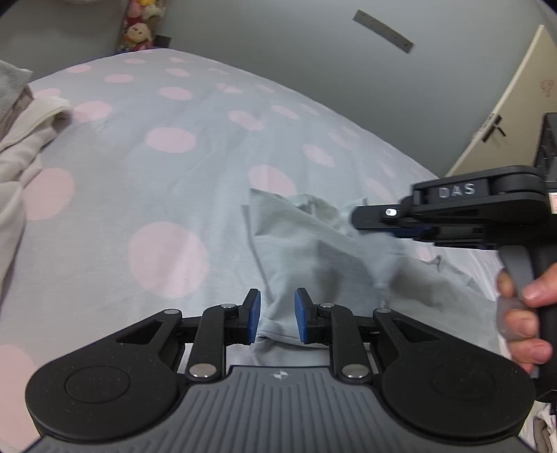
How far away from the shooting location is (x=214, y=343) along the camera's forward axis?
0.241 feet

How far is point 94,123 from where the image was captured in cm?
26.7

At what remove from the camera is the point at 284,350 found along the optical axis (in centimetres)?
18.3

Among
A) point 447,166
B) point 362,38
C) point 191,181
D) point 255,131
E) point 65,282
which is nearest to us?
point 65,282

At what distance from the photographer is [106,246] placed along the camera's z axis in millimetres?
178

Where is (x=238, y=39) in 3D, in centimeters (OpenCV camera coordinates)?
(-25.6, -120.7, 130.8)

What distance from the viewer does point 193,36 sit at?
4.289 feet

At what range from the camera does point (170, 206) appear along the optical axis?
0.236 meters

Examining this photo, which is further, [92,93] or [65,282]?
[92,93]

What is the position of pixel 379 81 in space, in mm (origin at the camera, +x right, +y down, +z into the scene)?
(625, -939, 1357)

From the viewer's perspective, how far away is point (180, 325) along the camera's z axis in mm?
89

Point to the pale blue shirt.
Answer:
[313,251]

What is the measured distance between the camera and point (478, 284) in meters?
0.440

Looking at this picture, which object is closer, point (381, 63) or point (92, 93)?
point (92, 93)

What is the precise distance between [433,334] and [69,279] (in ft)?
0.723

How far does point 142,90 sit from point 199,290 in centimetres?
40.7

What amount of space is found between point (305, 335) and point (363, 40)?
1717 millimetres

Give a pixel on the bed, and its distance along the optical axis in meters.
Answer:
(167,174), 0.264 meters

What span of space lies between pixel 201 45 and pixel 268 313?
180.5cm
